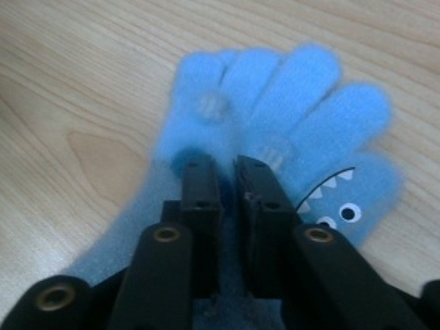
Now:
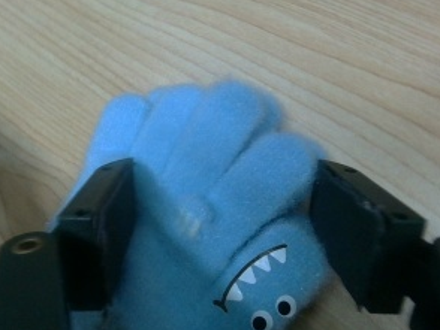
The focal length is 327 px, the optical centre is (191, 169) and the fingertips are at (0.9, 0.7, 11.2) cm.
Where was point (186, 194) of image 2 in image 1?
[271, 134]
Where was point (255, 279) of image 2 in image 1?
[321, 195]
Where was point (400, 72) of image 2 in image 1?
[423, 34]
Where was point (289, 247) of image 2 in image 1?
[357, 169]
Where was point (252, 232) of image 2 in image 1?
[328, 167]
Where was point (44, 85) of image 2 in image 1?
[101, 55]
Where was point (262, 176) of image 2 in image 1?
[340, 121]
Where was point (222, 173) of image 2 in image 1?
[303, 118]
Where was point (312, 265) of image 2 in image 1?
[380, 179]
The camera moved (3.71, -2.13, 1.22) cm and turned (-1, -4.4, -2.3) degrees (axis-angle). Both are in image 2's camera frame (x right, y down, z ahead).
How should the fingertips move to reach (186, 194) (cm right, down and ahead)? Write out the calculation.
Match in image 1: (271, 134)
Lens distortion: small
With the camera's turn undone = (271, 134) rotated by (1, 4.4, 2.3) degrees = (300, 131)
Shift in x = 300 - 186 = 114 px
Pixels from centre = 300 - 191 = 109 px
Depth = (focal length · move right - pixels from centre · move ahead) / shift = (327 · 3.71 - 109 · 1.22) / 114 = (1213.17 - 132.98) / 114 = 1080.19 / 114 = 9.5 cm
Right of the camera = (x - centre x) · depth / focal length = (186 - 191) · 9.5 / 327 = -0.1 cm
Down from the camera = (y - centre y) · depth / focal length = (194 - 169) · 9.5 / 327 = 0.7 cm
Offset = (right, down, depth) - fingertips = (-0.1, 0.7, 9.5) - (0.9, 0.7, 11.2) = (-1.0, 0.0, -1.7) cm
Would closing now pinch that exact spot? yes
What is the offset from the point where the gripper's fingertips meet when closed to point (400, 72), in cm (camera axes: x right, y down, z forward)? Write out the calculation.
Match in image 1: (423, 34)
Lens distortion: small
With the camera's turn undone = (423, 34) rotated by (1, 4.4, 2.3) degrees = (471, 29)
Shift in x = 471 - 400 = 71 px
Pixels from centre = 471 - 191 = 280 px
Depth = (focal length · move right - pixels from centre · move ahead) / shift = (327 · 3.71 - 280 · 1.22) / 71 = (1213.17 - 341.6) / 71 = 871.57 / 71 = 12.3 cm
Right of the camera = (x - centre x) · depth / focal length = (400 - 191) · 12.3 / 327 = 7.9 cm
Down from the camera = (y - centre y) · depth / focal length = (72 - 169) · 12.3 / 327 = -3.6 cm
Offset = (right, down, depth) - fingertips = (7.9, -3.6, 12.3) - (0.9, 0.7, 11.2) = (7.0, -4.3, 1.1) cm
Would closing now pinch that exact spot? no
